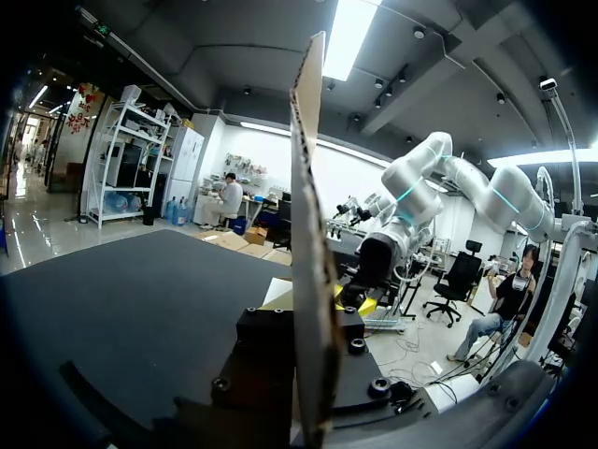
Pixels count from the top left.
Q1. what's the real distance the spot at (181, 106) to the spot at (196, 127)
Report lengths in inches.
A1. 31.9 in

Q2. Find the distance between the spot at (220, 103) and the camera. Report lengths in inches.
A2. About 162.5 in.

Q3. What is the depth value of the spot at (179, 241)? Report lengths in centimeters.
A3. Approximately 59.9 cm.

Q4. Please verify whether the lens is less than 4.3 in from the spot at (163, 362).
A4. Nope

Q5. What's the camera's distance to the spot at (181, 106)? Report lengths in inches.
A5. Somewhere near 149.9 in.

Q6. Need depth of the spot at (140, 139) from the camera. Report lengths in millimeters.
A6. Estimated at 2274 mm.

